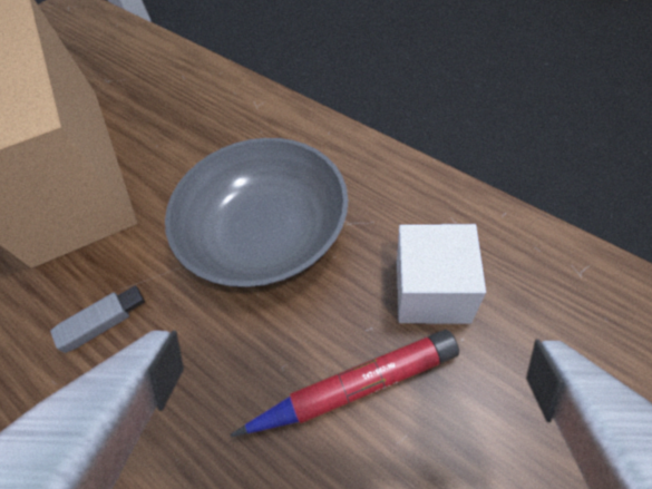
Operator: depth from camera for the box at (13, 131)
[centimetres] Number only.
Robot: 24.0
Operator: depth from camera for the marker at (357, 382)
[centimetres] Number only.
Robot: 22.7
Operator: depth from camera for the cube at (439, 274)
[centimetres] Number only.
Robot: 22.6
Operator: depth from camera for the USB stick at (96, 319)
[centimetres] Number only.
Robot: 26.7
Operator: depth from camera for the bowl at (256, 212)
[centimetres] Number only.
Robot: 30.6
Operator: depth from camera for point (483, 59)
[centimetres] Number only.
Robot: 140.1
